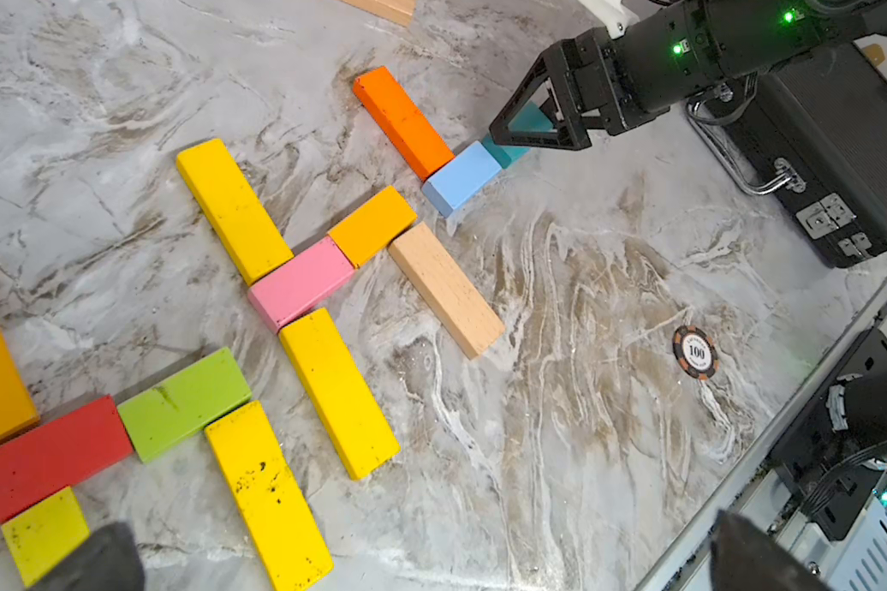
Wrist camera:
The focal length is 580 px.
Q1. How far must the end effector move forward until its tips are level with the orange bar seen at column 390, row 106?
A1. 14.1 inches

Q2. In a straight line, how far is the red block seen at column 82, row 442 from the fingertips?
A2. 9.8 inches

Q3. Is the orange bar seen at column 390, row 106 left or right of the gripper, and by how much?
A3. left: 1.0 inches

Q4. Current distance from fingertips to the yellow block seen at column 350, row 413?
A4. 9.5 inches

